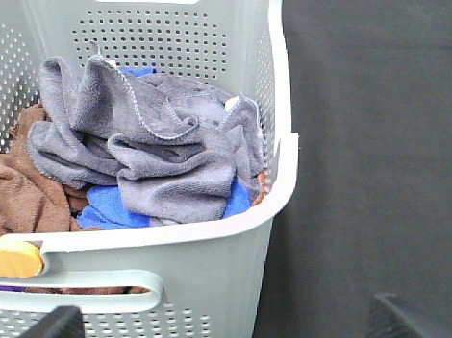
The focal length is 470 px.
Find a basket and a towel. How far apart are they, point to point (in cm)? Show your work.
Basket: pixel (205, 278), depth: about 25.6 cm
Towel: pixel (157, 144), depth: about 38.6 cm
Gap across the image: about 10.0 cm
Depth gap = 38.6 - 25.6 = 13.0 cm
Straight-line distance = sqrt(gap across the image^2 + depth gap^2) = sqrt(10.0^2 + 13.0^2) = 16.4 cm
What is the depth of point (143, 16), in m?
0.517
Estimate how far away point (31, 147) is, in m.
0.419
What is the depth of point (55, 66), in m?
0.459
